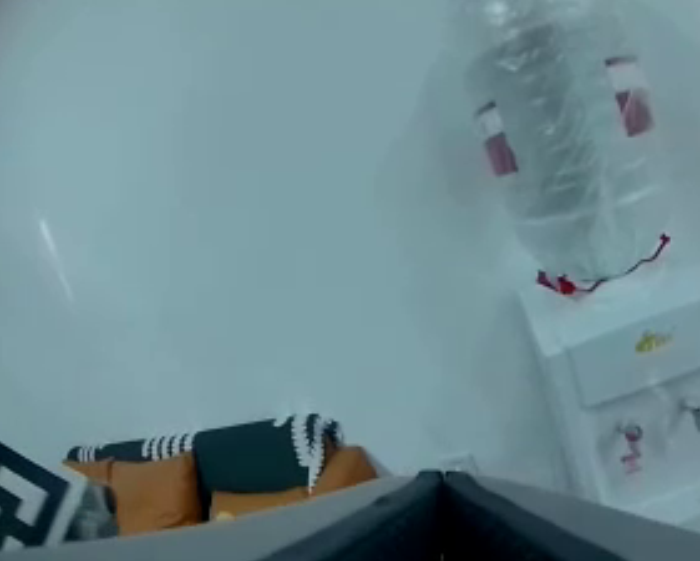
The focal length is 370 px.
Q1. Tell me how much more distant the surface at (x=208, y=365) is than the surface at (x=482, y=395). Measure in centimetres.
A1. About 27.2 cm

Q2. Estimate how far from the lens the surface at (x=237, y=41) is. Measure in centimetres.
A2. About 78.0 cm

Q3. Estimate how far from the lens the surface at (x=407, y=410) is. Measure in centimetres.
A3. About 90.5 cm

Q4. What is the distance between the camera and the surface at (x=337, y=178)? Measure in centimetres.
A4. About 78.9 cm

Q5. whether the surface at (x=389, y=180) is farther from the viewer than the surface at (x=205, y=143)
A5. No

